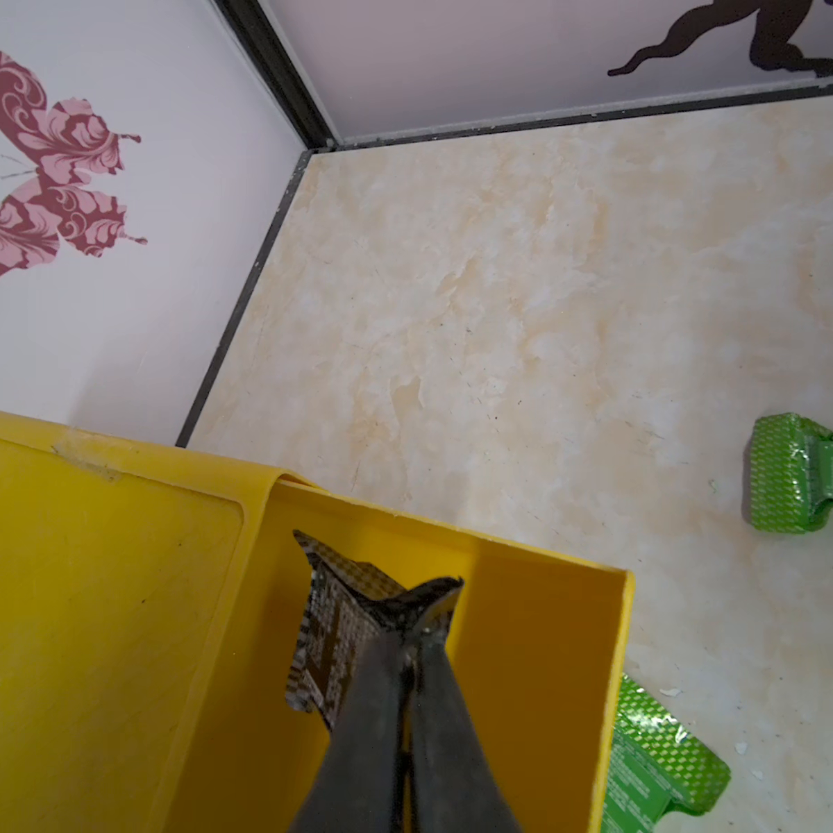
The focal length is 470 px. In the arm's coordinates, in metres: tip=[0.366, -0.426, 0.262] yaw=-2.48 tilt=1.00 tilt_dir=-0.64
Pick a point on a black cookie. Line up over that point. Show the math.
Black cookie: pixel (330, 633)
Going straight down, the gripper lands at: (550, 657)
Gap right in the image: about -0.013 m
Gap up in the image: about 0.005 m
Image right, in the arm's axes = (cos(yaw), sin(yaw)) = (cos(-2.48), sin(-2.48)) = (-0.789, -0.614)
Image up, in the arm's axes = (-sin(yaw), cos(yaw)) = (0.614, -0.789)
Move = gap right * image right + gap up * image up = -0.013 * (-0.789, -0.614) + 0.005 * (0.614, -0.789) = (0.013, 0.004) m
Target = tip + move = (0.366, -0.426) + (0.013, 0.004) = (0.379, -0.422) m
Length of the move = sqrt(0.013^2 + 0.004^2) = 0.014 m
Already lined up (within 0.02 m)? 0.014 < 0.02, so yes
